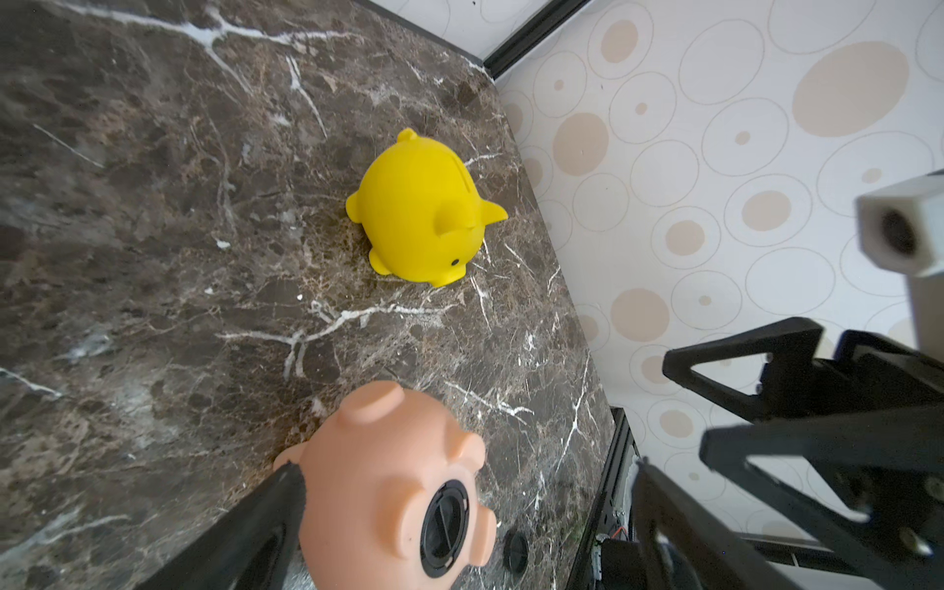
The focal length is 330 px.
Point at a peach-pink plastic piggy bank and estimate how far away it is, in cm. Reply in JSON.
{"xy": [398, 525], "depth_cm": 15.1}
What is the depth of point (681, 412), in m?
0.663
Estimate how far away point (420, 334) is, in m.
0.329
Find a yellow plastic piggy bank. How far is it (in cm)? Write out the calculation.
Location: (418, 205)
Endpoints: (365, 174), (474, 255)
Size in pixels = sqrt((474 - 365)^2 + (255 - 174)^2) = 136 px
Physical size: about 10.8 cm
Depth = focal length * physical size / size in pixels = 330 * 10.8 / 136 = 26.2 cm
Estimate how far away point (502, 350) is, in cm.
43.1
